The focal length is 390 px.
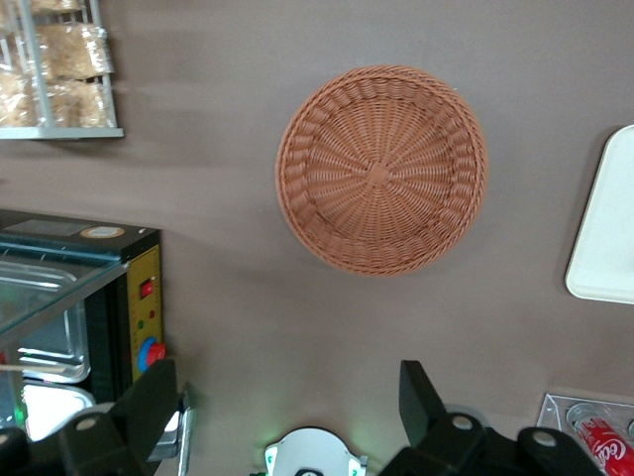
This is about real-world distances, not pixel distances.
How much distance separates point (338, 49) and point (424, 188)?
23.6 centimetres

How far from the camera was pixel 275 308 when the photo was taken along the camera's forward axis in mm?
671

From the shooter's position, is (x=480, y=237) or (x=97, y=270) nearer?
(x=97, y=270)

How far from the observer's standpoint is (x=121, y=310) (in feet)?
1.85

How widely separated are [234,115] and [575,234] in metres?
0.55

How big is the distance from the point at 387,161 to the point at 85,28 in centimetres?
47.1

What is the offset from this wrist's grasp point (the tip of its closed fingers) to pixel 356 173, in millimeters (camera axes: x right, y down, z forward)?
(67, -158, 416)

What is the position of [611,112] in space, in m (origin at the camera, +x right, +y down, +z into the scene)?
(0.408, -0.182, 0.535)

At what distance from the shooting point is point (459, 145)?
533mm

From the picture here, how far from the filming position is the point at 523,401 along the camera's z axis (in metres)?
0.68

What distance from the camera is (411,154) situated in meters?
0.56

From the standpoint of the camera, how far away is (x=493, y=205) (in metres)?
0.59

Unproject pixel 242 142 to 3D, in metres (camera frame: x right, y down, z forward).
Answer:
(-0.120, -0.156, 0.595)

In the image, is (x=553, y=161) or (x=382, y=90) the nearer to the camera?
(x=382, y=90)

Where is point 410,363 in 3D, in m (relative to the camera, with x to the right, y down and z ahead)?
(0.033, 0.044, 0.140)

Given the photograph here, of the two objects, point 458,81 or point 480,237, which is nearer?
point 458,81

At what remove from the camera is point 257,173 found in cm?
60.6

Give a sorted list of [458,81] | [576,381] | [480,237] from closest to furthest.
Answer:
[458,81] < [480,237] < [576,381]

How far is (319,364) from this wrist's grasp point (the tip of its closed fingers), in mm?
557

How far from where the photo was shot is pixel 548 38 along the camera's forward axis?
517 mm

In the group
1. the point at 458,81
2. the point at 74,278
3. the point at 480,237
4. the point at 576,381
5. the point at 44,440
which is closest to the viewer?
the point at 44,440

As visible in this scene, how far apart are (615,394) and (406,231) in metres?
0.47

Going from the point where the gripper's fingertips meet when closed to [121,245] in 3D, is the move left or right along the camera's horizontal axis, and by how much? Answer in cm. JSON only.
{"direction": "left", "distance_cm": 27.4}

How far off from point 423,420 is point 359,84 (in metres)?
0.48

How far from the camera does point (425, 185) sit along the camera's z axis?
1.883ft

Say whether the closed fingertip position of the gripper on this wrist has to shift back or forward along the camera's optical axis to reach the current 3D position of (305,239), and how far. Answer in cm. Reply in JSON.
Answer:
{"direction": "forward", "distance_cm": 41.2}

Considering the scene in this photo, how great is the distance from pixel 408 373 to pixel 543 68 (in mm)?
561
